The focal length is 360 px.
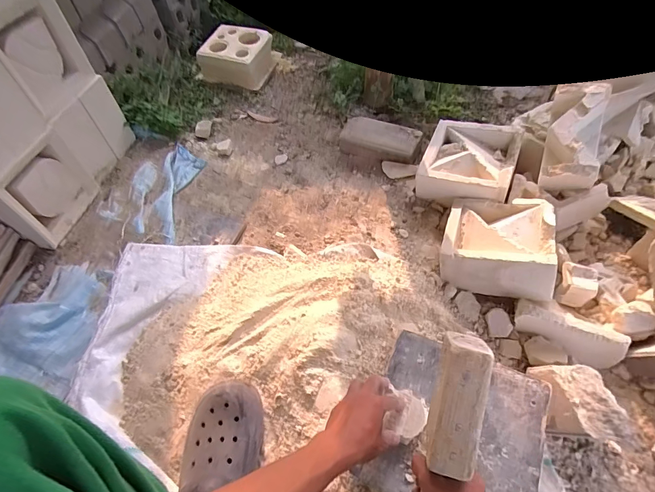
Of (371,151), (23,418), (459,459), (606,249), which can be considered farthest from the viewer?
(371,151)

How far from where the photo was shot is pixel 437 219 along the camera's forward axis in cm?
86.2

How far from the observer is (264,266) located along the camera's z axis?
0.799 metres

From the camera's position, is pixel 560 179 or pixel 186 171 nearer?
pixel 560 179

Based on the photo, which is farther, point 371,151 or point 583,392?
point 371,151

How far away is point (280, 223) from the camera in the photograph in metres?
0.903

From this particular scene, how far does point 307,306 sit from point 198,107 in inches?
33.46

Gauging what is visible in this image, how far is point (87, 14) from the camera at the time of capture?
969 mm

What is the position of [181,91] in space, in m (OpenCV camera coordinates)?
(-0.483, -0.510, 1.209)

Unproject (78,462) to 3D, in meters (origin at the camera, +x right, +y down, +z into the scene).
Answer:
(-0.164, 0.142, 0.241)

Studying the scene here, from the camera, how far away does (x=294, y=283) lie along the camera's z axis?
0.724 metres

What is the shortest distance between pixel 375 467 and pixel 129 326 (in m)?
0.530

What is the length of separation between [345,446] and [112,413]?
47.0 cm

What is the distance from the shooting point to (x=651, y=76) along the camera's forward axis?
78.3 centimetres

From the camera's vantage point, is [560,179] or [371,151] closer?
[560,179]

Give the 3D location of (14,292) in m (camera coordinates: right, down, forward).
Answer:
(-0.674, 0.100, 0.785)

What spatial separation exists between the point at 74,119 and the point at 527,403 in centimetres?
113.2

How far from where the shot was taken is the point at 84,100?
0.913 m

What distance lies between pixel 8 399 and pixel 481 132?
0.934 meters

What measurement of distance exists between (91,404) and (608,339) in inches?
35.43

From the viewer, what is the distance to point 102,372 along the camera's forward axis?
2.224 feet

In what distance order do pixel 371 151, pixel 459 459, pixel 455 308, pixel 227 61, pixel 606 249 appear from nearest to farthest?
pixel 459 459
pixel 455 308
pixel 606 249
pixel 371 151
pixel 227 61

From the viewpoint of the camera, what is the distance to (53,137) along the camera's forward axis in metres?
0.849
